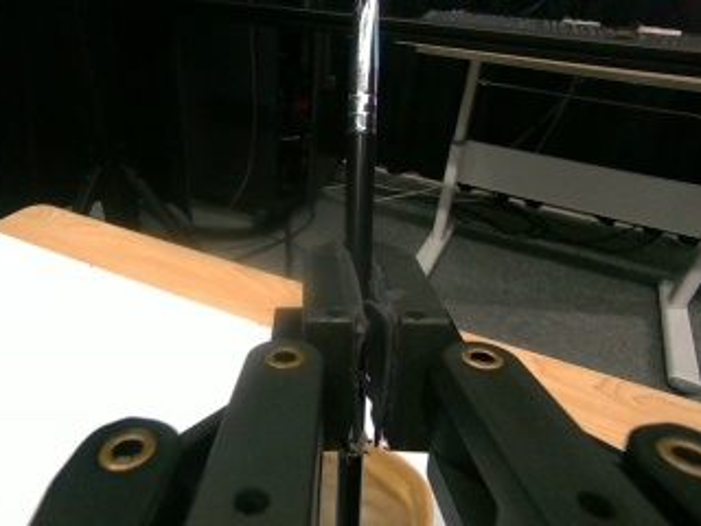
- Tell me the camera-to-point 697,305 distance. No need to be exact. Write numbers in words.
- One hundred sixty-three centimetres
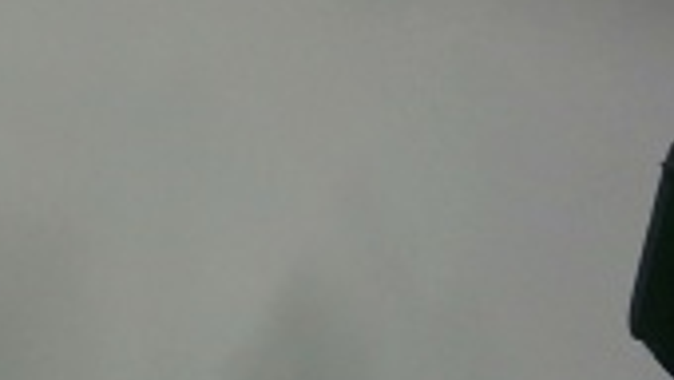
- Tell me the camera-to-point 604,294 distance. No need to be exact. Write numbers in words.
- Twenty-one centimetres
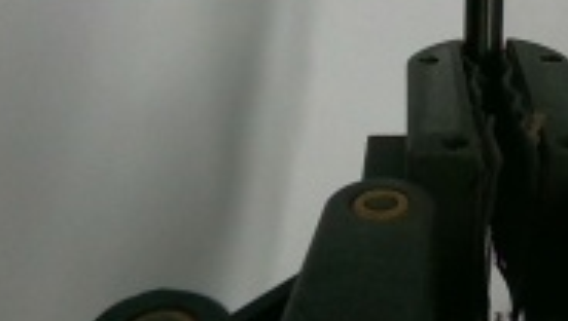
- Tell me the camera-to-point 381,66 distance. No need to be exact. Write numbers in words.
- Nineteen centimetres
